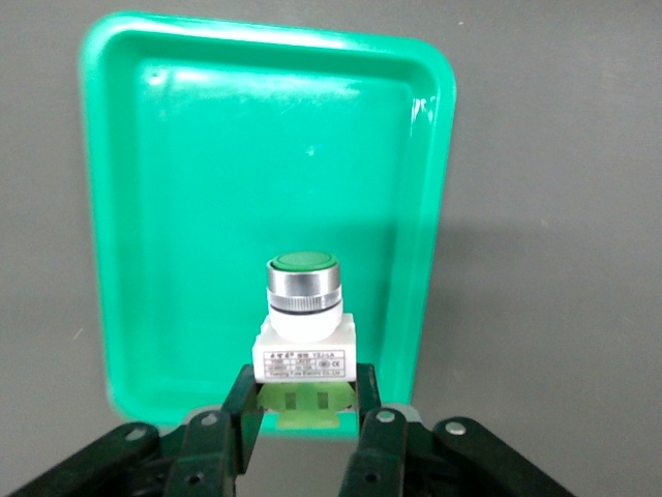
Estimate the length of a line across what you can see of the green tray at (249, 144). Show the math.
Actual size ≈ 26.4 cm
Edges: (93, 213), (433, 245)
Size in pixels = √((433 − 93)² + (245 − 213)²) = 342 px
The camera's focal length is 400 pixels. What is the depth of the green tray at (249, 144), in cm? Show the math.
Distance = focal length × actual size / size in pixels = 400 × 26.4 / 342 = 30.9 cm
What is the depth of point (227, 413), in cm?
12.0
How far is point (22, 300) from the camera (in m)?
0.35
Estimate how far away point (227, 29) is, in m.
0.28
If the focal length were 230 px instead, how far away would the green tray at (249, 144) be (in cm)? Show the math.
Distance = focal length × actual size / size in pixels = 230 × 26.4 / 342 = 17.8 cm
